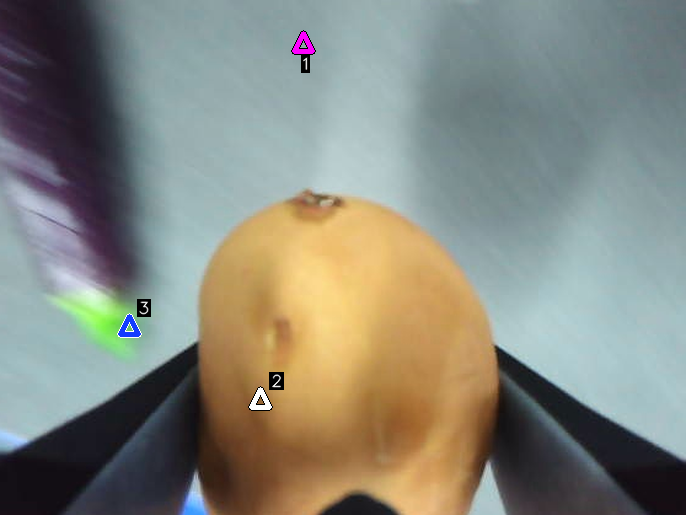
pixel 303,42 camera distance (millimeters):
223
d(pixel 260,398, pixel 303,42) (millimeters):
174
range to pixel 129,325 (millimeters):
252
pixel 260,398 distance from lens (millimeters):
88
